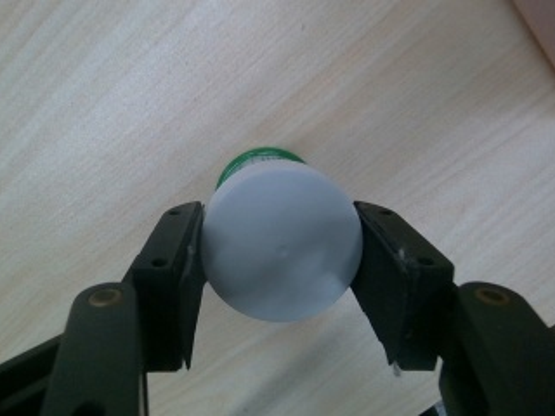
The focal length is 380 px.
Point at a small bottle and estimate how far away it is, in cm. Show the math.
Position in the image: (283, 236)
Opposite edges: (230, 305), (324, 176)
Apparent span = √((324 − 230)² + (305 − 176)²) = 160 px
True span ≈ 3.8 cm
Depth = focal length × true span ÷ apparent span = 380 × 3.8 ÷ 160 = 9.0 cm
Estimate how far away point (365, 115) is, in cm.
13.5
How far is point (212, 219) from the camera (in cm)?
8.8
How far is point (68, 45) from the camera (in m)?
0.128
